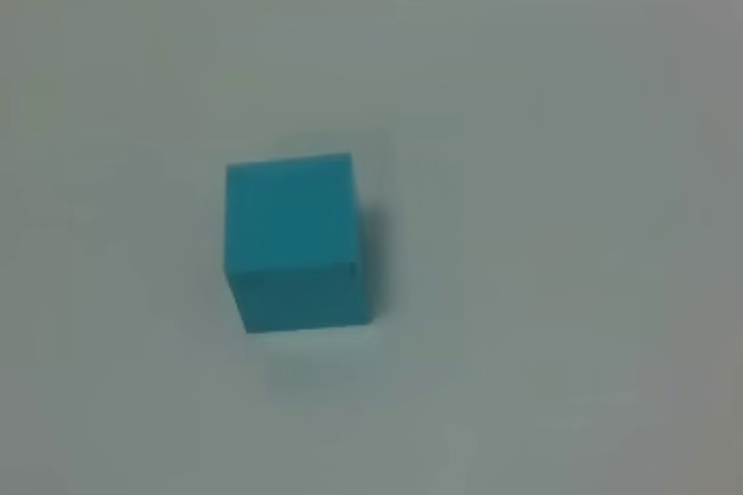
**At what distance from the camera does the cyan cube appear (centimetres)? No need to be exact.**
39 cm

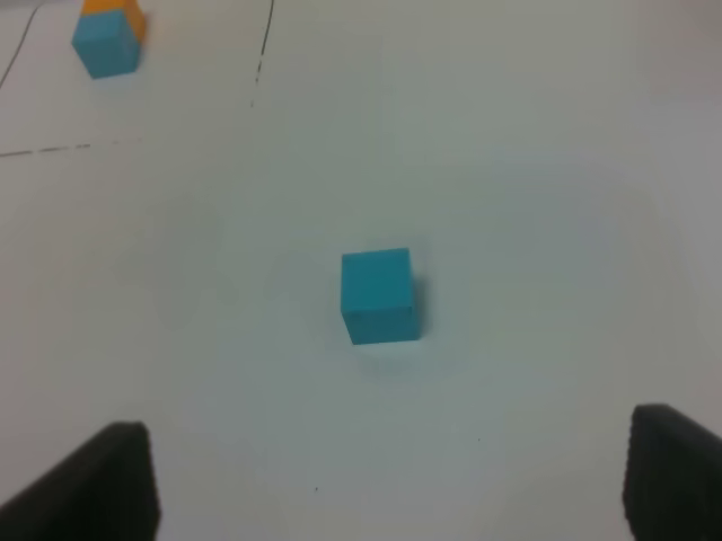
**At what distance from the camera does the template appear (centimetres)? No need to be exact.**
59 cm

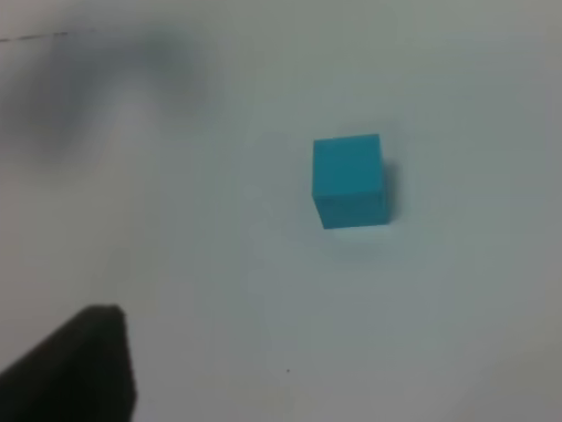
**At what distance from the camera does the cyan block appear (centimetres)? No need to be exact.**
39 cm

